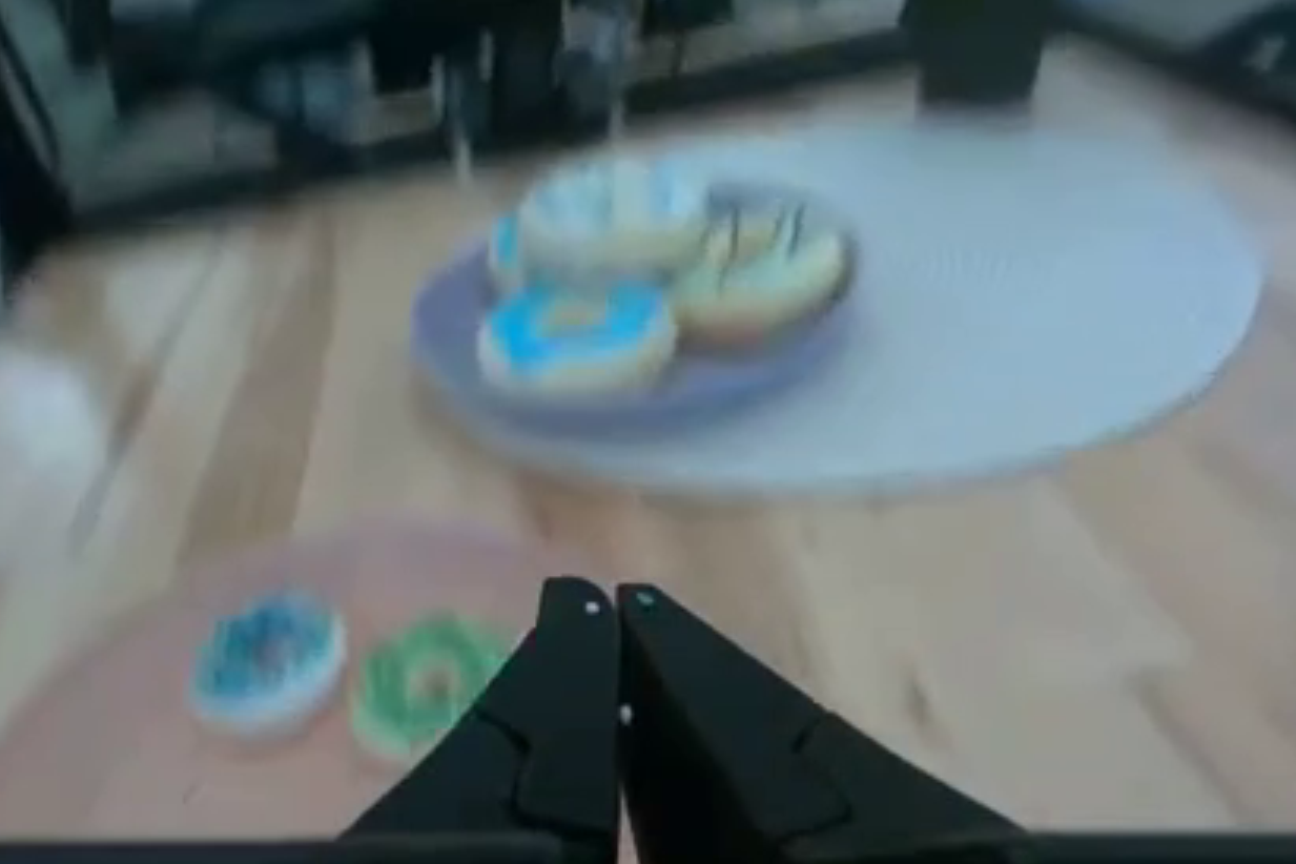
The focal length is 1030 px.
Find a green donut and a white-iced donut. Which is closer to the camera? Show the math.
Green donut: at (430, 670), depth ≈ 28.7 cm
White-iced donut: at (569, 345), depth ≈ 39.7 cm
Depths: 28.7 < 39.7
Answer: green donut
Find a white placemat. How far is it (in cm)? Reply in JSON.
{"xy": [1054, 297], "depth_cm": 42.1}
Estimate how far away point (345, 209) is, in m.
0.688
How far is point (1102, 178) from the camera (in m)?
0.503
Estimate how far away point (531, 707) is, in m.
0.076
